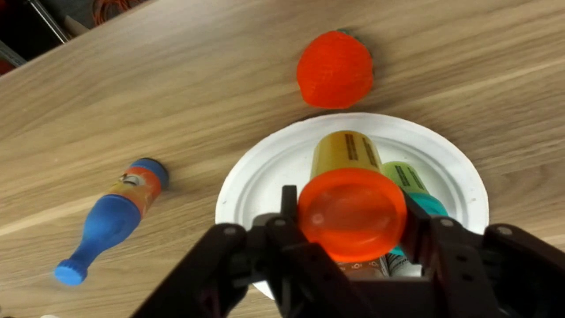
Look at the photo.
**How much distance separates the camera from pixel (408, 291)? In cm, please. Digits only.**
9.1

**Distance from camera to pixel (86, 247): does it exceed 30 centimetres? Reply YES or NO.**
NO.

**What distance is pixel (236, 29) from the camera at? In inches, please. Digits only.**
8.4

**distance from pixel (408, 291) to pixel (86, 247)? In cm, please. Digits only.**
19.6

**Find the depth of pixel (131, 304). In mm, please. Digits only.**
396

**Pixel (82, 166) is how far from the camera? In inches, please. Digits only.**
11.4

